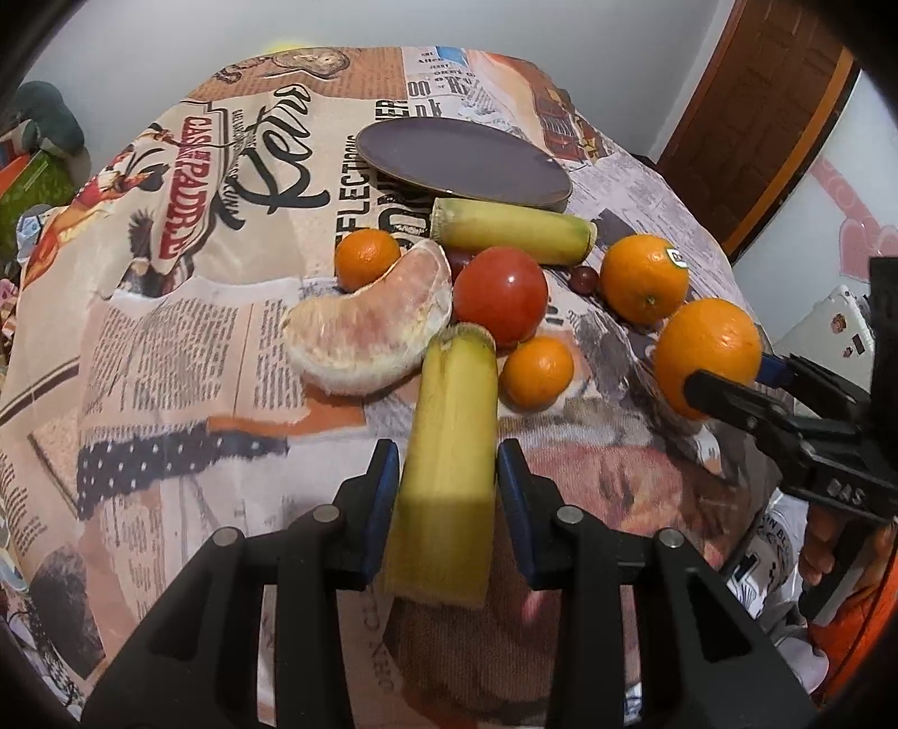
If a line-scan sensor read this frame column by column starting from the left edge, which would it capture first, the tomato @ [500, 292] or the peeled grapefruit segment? The peeled grapefruit segment.
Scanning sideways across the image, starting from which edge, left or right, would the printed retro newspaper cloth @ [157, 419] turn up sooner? Left.
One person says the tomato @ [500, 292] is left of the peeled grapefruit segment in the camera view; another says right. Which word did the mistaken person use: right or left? Left.
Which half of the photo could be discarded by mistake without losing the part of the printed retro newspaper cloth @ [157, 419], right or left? Right.
